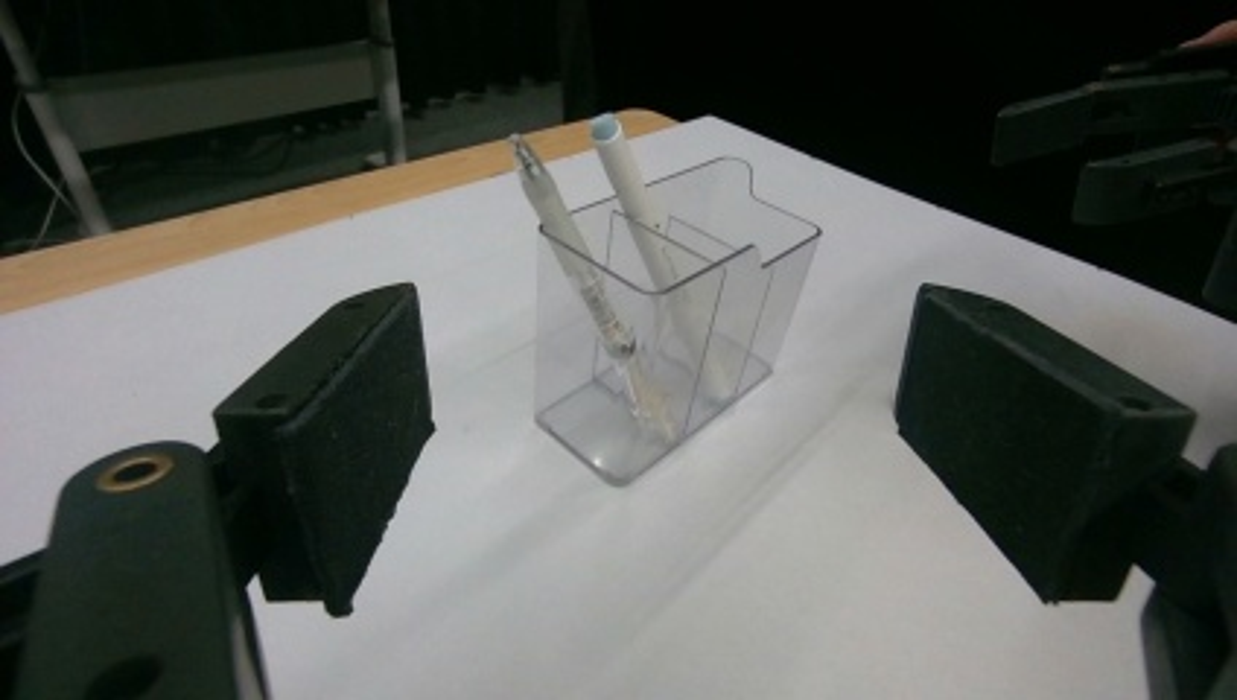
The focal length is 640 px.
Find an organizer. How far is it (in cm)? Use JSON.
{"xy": [634, 392], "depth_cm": 24.7}
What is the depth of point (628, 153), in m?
0.251
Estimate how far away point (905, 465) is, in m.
0.303
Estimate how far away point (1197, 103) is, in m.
0.265
